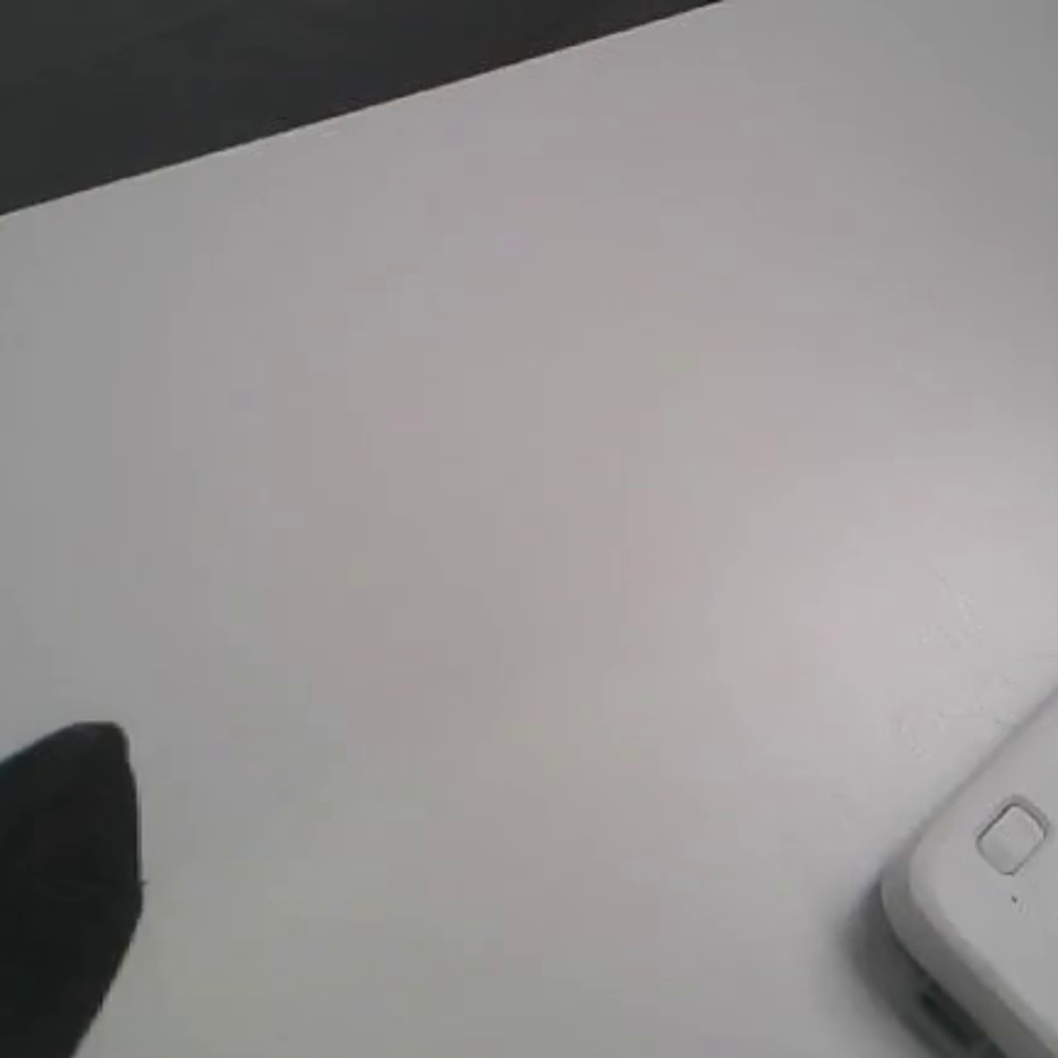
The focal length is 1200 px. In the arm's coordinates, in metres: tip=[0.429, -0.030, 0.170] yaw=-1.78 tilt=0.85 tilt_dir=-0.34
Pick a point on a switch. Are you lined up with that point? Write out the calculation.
Switch: pixel (1015, 836)
Where the gripper would land if lowered vertically: (503, 1043)
Error right in the picture ≈ 0.128 m
Error up in the picture ≈ 0.048 m
Picture right, in the arm's axes = (cos(yaw), sin(yaw)) = (cos(-1.78), sin(-1.78)) = (-0.208, -0.978)
Picture up, in the arm's axes = (-sin(yaw), cos(yaw)) = (0.978, -0.208)
Move = error right · picture right + error up · picture up = 0.128 · (-0.208, -0.978) + 0.048 · (0.978, -0.208) = (0.020, -0.135) m
Target = tip + move = (0.429, -0.030) + (0.020, -0.135) = (0.449, -0.165) m
Length of the move = √(0.020² + (-0.135)²) = 0.136 m
Lined up (within 0.02 m)? 0.136 ≥ 0.02, so no
